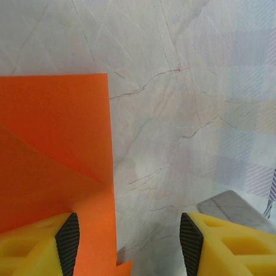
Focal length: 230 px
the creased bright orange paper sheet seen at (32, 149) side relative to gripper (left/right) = left
